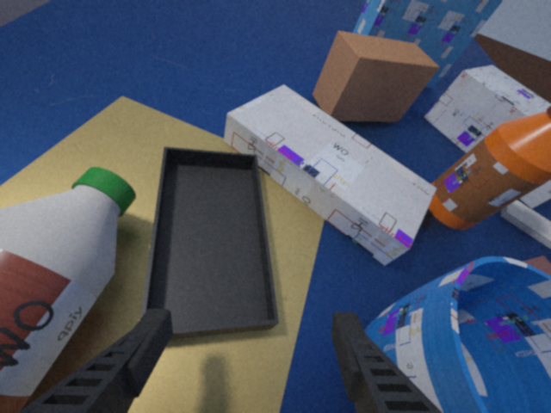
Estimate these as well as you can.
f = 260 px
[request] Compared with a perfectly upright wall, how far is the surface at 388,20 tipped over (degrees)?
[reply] 0
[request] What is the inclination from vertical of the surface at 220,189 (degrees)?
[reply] 90
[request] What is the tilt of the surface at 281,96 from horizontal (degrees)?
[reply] 0
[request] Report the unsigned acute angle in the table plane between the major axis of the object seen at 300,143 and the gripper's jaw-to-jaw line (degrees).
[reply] 37
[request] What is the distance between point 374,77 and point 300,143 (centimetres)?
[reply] 12.9
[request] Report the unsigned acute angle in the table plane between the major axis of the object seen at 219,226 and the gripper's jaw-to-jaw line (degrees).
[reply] 81
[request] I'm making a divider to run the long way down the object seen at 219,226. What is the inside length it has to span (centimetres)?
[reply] 12.9
